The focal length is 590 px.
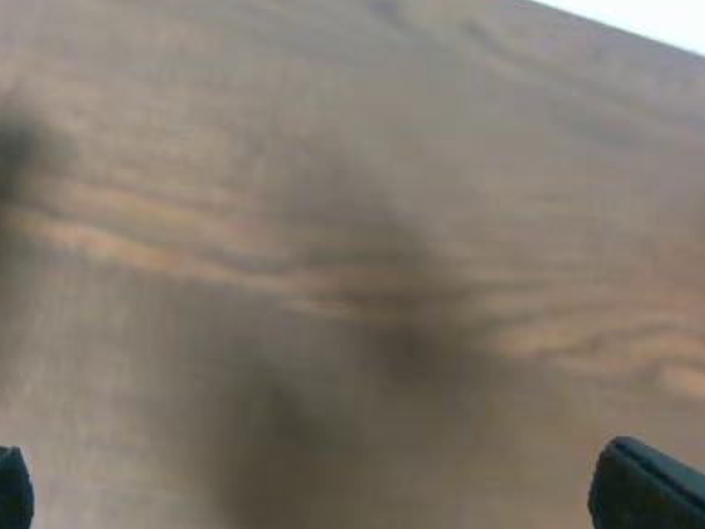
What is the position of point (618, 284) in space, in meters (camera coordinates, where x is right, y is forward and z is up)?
(0.166, 0.383, -0.013)

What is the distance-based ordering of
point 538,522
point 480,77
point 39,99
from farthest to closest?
point 480,77 > point 39,99 > point 538,522

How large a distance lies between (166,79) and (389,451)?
0.25 metres

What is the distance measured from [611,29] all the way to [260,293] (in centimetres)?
42.5

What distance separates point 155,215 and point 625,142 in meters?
0.35

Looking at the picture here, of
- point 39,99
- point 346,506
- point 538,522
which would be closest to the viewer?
point 346,506

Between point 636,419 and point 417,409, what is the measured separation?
13.1 centimetres

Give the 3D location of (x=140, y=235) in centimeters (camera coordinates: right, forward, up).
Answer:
(-10.9, 29.7, 1.5)

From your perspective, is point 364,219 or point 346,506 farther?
point 364,219

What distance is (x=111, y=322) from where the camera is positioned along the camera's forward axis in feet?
0.88

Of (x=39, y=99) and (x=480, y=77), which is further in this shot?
(x=480, y=77)

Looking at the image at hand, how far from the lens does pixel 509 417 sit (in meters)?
0.31

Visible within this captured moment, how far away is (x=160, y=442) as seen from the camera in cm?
25.0

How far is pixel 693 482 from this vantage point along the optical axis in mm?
77

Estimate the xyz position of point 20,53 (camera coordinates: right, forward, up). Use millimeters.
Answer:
(-194, 331, 124)

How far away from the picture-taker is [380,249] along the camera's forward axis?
1.114ft

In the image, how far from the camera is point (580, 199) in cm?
41.3

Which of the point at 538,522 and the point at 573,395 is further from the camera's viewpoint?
the point at 573,395

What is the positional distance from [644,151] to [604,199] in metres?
0.07

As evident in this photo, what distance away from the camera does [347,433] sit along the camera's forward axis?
0.28 m

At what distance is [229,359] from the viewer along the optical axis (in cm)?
27.9

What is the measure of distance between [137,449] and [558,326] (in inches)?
9.45

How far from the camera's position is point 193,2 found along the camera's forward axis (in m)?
0.40
